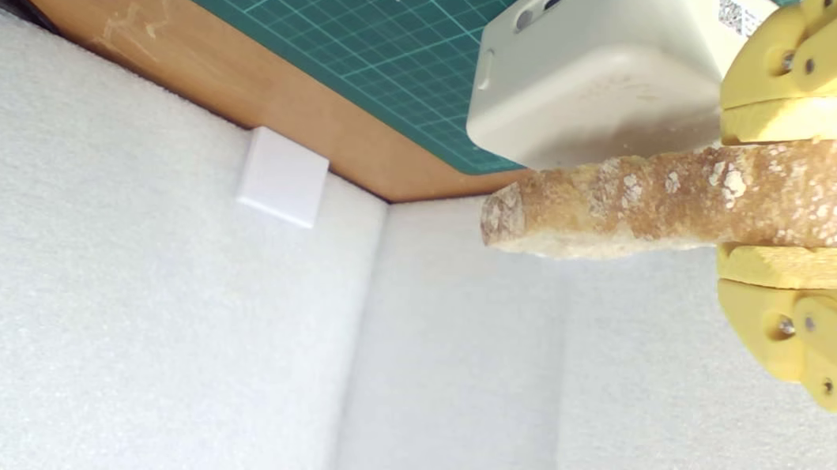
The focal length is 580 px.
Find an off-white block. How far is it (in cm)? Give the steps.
Position in the image: (285, 168)
Edge pixels: (245, 162), (321, 191)
Size in the image = √((321 - 245)² + (191 - 162)²) = 81 px
Actual size ≈ 7.8 cm
Depth = focal length · actual size / size in the image = 580 · 7.8 / 81 = 55.9 cm
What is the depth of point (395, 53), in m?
0.361
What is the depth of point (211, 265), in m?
0.488
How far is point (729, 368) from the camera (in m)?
0.367
